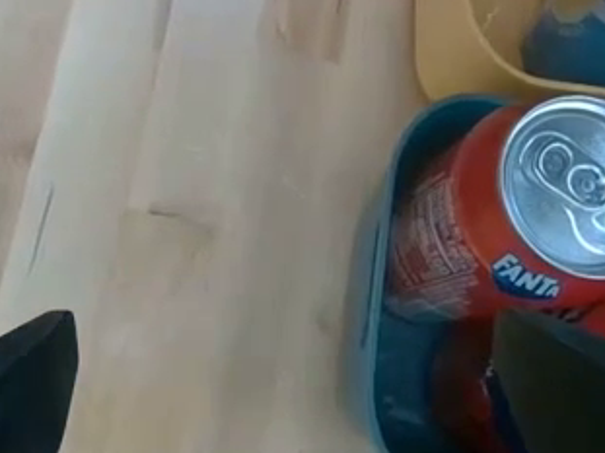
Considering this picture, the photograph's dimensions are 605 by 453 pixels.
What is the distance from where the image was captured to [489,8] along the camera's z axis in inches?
13.30

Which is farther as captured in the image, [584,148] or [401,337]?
[401,337]

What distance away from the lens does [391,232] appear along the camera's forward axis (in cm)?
24.5

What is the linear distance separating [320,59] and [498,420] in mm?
185

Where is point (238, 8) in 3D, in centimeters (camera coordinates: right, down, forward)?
(-3.2, -10.7, 31.0)

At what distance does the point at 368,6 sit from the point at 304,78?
0.053m

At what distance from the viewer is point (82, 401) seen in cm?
25.8

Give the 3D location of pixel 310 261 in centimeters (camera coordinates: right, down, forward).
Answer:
(0.3, 1.6, 29.2)

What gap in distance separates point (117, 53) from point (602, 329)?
0.231 m

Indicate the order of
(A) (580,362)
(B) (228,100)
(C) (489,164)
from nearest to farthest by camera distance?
(A) (580,362)
(C) (489,164)
(B) (228,100)

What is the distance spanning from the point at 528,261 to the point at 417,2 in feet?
0.588

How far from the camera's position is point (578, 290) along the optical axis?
0.185 meters

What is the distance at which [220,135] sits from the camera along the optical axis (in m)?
0.295

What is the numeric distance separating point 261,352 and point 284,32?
156 millimetres

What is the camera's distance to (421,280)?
9.11 inches

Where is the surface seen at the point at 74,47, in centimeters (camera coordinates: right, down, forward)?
(-10.7, -8.4, 28.9)

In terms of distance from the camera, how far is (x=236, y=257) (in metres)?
0.285

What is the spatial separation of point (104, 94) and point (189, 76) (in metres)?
0.041

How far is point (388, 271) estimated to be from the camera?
0.835 feet

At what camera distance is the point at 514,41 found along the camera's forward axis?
336mm

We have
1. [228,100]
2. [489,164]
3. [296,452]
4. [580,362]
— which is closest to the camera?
[580,362]

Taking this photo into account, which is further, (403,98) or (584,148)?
(403,98)

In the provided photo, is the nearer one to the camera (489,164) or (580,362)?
(580,362)
